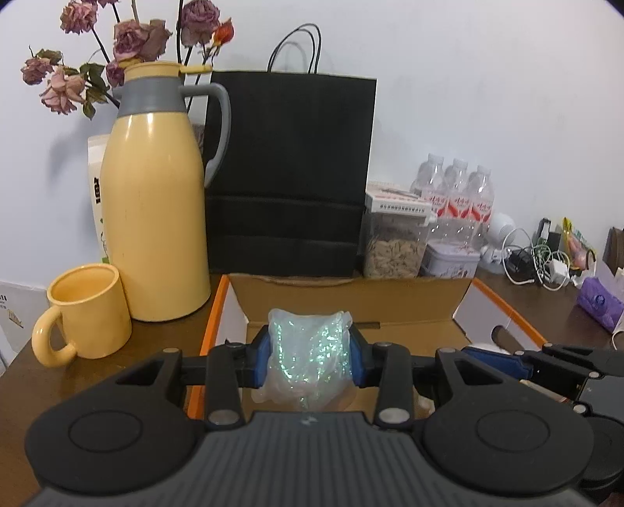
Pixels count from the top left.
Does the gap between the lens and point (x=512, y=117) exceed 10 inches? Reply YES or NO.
YES
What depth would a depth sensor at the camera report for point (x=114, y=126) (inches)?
It's about 10.0 inches away.
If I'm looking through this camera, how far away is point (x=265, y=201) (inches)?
Depth: 17.1 inches.
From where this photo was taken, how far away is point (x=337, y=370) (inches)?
I'd say 4.8 inches.
